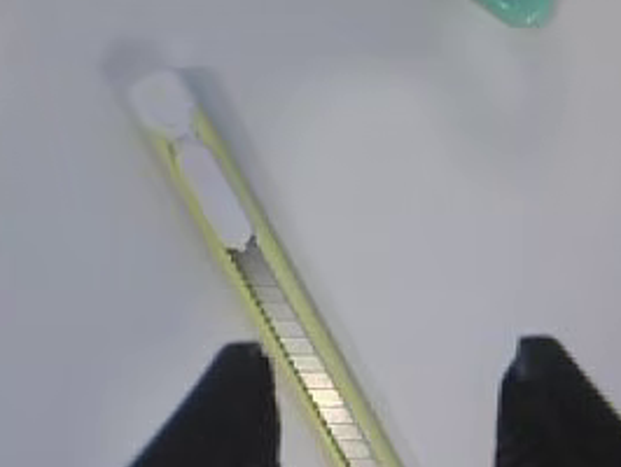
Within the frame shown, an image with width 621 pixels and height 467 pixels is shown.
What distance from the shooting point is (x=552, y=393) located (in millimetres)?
103

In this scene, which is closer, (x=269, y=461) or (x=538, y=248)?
(x=269, y=461)

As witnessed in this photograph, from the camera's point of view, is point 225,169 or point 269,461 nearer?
point 269,461

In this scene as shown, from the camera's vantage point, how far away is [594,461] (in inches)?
3.59

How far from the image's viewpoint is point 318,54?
0.294 m

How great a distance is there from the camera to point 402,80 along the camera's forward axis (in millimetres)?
295

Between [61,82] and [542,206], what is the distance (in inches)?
5.02

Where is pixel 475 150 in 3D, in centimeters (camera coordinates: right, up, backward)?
(4.3, 2.2, -29.7)

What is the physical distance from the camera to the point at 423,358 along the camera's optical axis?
0.300 m

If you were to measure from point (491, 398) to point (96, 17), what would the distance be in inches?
5.54

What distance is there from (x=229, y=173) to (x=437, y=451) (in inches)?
3.54

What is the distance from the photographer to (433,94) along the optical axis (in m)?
0.296

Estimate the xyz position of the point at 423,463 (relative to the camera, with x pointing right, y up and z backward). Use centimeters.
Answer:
(2.9, -5.9, -30.1)

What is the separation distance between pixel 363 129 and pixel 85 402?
0.319 feet

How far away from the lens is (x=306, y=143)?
29.5cm

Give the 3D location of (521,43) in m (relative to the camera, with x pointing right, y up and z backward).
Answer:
(0.056, 0.050, -0.296)

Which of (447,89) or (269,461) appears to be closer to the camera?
(269,461)

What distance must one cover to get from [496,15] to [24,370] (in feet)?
0.489

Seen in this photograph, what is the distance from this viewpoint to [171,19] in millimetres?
291

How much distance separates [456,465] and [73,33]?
0.148 m

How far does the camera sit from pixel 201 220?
0.932ft
